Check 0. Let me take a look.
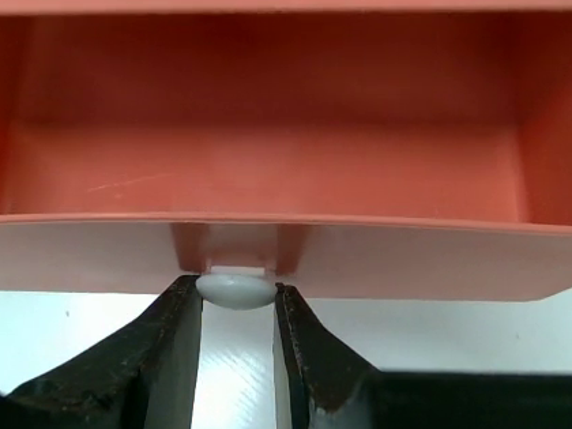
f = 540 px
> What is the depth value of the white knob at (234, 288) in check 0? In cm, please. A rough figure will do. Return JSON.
{"estimate_cm": 13}
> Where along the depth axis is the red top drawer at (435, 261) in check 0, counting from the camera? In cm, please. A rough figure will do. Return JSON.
{"estimate_cm": 12}
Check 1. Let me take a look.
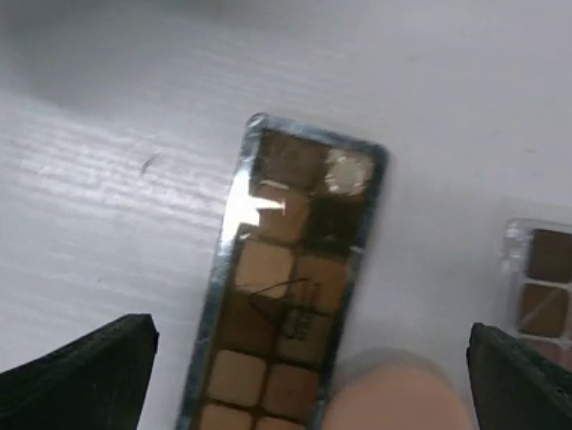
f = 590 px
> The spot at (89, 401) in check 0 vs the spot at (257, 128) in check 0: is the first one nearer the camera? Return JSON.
{"estimate": true}
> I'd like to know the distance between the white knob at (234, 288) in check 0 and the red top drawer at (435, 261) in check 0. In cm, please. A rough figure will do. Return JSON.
{"estimate_cm": 5}
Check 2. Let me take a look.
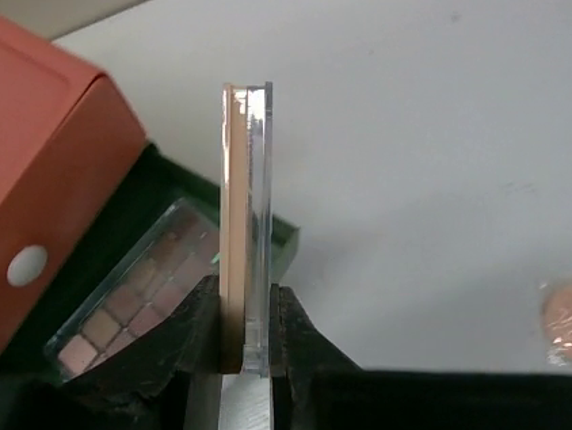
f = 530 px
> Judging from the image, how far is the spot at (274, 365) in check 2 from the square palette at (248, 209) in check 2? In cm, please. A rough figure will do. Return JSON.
{"estimate_cm": 5}
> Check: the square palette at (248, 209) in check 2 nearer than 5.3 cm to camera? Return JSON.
{"estimate": false}
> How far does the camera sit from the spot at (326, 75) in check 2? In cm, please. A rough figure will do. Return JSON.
{"estimate_cm": 48}
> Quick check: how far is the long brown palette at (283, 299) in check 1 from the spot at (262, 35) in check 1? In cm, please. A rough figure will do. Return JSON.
{"estimate_cm": 10}
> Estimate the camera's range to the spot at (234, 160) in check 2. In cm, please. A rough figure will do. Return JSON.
{"estimate_cm": 13}
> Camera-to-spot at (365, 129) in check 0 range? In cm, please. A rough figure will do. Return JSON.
{"estimate_cm": 19}
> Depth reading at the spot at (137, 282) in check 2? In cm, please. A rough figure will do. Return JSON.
{"estimate_cm": 33}
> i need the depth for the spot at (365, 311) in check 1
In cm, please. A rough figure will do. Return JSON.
{"estimate_cm": 22}
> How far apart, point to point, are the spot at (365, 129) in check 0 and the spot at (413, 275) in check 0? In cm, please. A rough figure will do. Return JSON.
{"estimate_cm": 7}
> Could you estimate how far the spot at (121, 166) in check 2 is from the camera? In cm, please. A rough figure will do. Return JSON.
{"estimate_cm": 29}
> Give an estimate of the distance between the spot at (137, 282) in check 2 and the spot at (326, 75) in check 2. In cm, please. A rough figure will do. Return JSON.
{"estimate_cm": 26}
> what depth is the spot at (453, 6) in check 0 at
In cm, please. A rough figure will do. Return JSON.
{"estimate_cm": 13}
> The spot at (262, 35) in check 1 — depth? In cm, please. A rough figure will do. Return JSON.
{"estimate_cm": 22}
